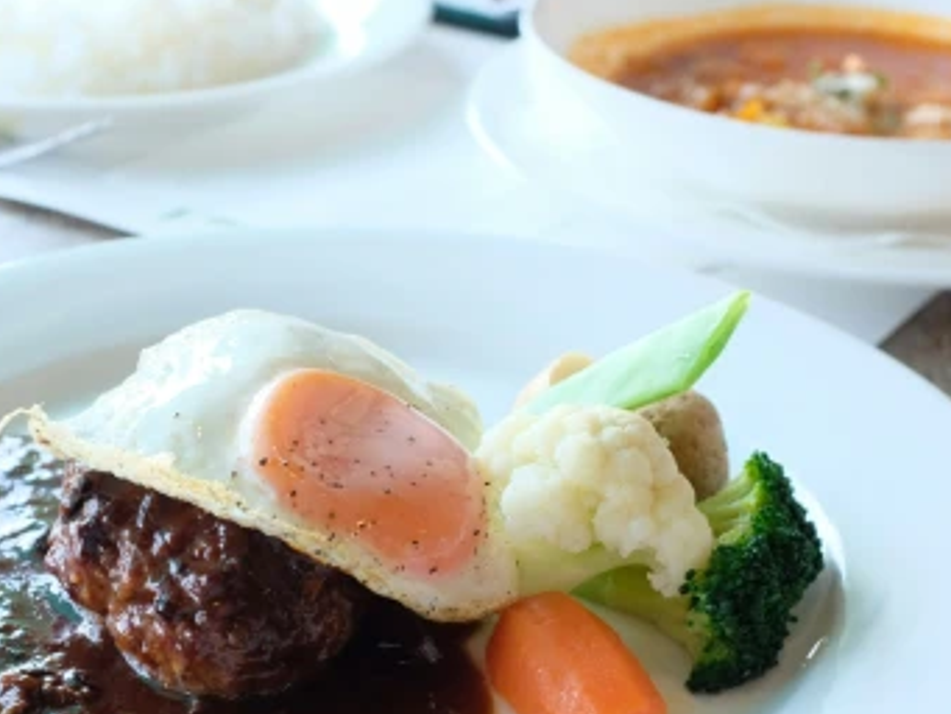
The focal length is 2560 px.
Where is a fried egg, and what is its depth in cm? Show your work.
Location: (310, 456)
Edge pixels: (32, 411), (506, 539)
Apparent size = sqrt((506 - 32)**2 + (539 - 411)**2) = 491 px
True size ~ 10.4 cm
Distance from the camera = focal length * true size / apparent size = 2560 * 10.4 / 491 = 54.2 cm
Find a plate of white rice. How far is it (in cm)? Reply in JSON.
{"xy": [124, 20], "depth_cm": 76.9}
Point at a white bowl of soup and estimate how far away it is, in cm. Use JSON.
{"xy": [857, 68], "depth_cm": 77.8}
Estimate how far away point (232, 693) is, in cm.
53.5
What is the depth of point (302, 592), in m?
0.54
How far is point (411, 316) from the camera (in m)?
0.65
